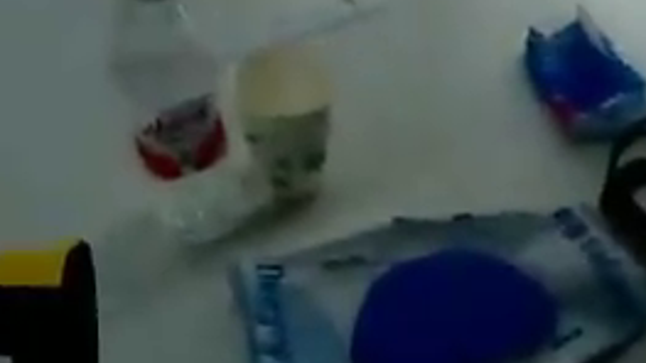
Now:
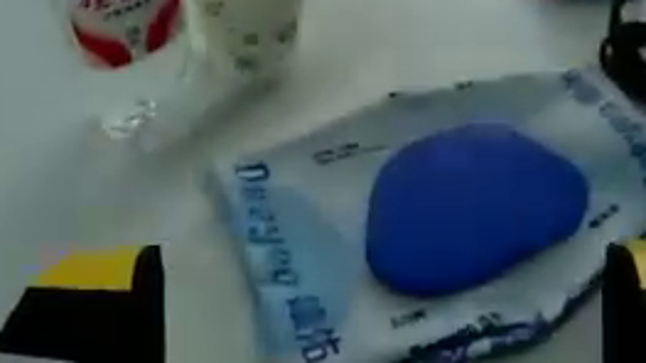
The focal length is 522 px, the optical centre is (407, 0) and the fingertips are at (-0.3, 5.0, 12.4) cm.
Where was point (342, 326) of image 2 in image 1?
out of view
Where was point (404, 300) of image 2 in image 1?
out of view
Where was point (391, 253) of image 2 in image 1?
[371, 348]
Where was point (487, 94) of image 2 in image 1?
[481, 225]
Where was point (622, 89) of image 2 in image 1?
[609, 226]
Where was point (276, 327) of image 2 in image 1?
out of view
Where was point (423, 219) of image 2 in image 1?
[404, 324]
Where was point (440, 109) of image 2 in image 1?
[437, 235]
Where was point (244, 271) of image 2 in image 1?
[250, 345]
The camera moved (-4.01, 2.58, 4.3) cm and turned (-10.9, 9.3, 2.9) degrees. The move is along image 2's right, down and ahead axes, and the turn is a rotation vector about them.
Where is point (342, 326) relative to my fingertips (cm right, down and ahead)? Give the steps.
Match in image 1: out of view, so can't triangulate
Depth by eye ≈ 16.7 cm
Right of the camera ≈ -2.4 cm
Down from the camera ≈ 12.2 cm
Offset = (right, down, depth) − fingertips = (-2.4, 12.2, 16.7) − (-0.3, 5.0, 12.4) = (-2.1, 7.2, 4.3) cm
Would the fingertips close on that exact spot? no
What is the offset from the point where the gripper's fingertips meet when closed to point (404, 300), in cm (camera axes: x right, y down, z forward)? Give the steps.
Match in image 1: out of view, so can't triangulate
Depth by eye ≈ 17.8 cm
Right of the camera ≈ -0.1 cm
Down from the camera ≈ 11.6 cm
Offset = (right, down, depth) − fingertips = (-0.1, 11.6, 17.8) − (-0.3, 5.0, 12.4) = (0.2, 6.6, 5.4) cm
Would the fingertips close on that exact spot? no
